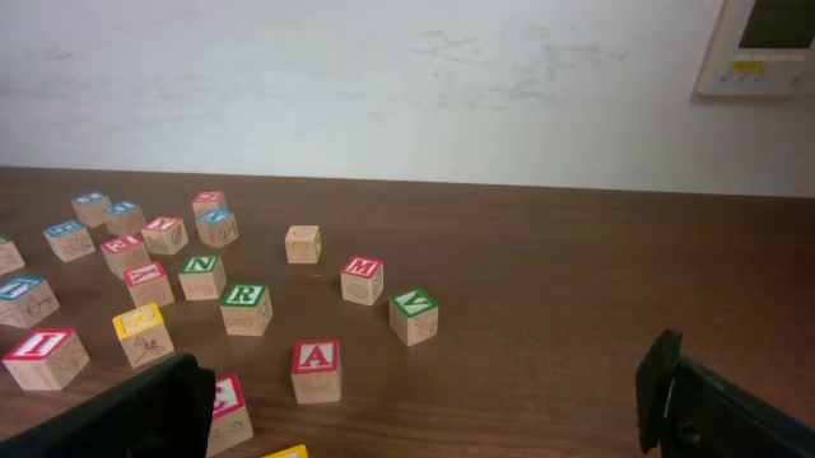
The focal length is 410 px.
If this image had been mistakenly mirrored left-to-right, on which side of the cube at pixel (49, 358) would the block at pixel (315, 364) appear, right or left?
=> left
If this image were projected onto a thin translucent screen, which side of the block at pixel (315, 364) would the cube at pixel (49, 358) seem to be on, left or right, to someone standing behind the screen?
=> right
